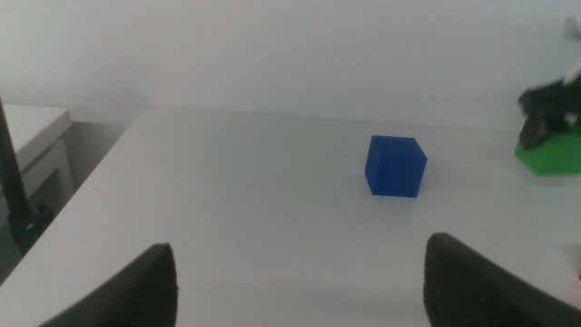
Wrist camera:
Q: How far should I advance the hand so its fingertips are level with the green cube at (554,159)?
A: Roughly 313 millimetres ahead of the tips.
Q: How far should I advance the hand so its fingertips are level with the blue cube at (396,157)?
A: Roughly 306 millimetres ahead of the tips.
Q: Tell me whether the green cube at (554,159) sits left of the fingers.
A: No.
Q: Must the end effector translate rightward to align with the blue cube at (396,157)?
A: Yes.
